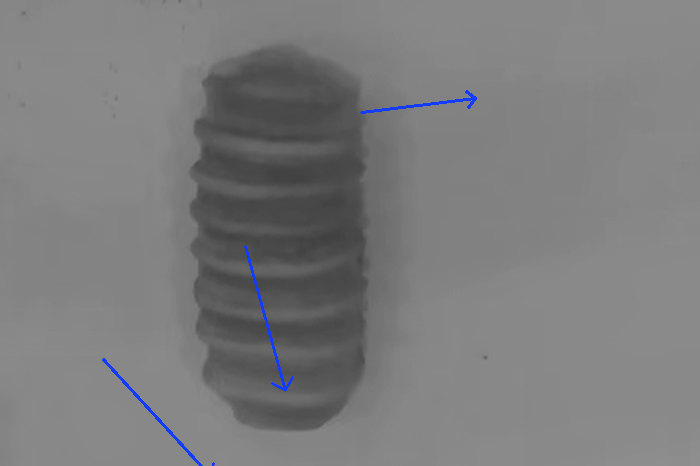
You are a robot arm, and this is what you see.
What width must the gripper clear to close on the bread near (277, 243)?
5.9cm

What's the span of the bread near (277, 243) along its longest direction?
13.6cm

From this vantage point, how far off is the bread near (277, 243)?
40.1cm

